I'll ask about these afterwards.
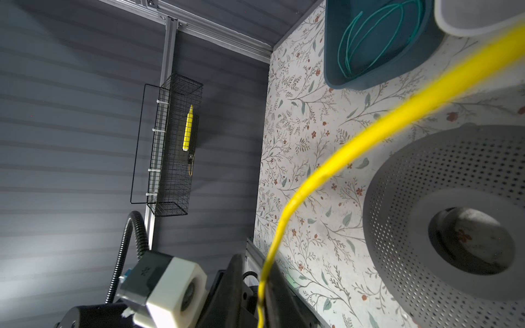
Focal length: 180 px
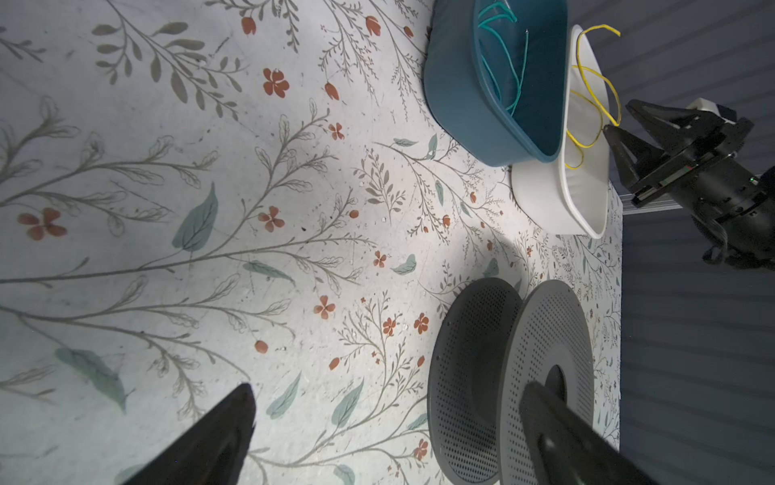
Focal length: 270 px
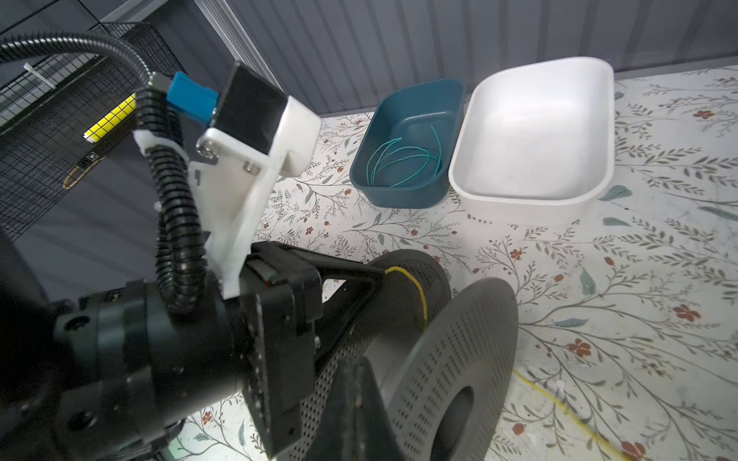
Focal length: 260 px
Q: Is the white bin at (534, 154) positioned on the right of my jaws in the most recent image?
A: yep
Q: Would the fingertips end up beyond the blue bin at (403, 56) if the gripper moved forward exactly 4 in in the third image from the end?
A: nope
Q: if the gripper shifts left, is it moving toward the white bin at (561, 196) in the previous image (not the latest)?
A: nope
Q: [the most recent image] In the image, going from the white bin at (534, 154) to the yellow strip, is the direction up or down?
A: down
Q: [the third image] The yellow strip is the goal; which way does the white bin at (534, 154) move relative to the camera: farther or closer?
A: closer
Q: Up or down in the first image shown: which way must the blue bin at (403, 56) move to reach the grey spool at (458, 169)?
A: down
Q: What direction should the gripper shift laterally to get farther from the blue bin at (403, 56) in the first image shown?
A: left
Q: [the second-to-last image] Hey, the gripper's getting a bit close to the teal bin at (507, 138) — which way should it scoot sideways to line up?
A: right
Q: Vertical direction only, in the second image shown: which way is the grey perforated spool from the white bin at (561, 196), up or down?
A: down
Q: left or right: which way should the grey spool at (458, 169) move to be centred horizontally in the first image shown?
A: left
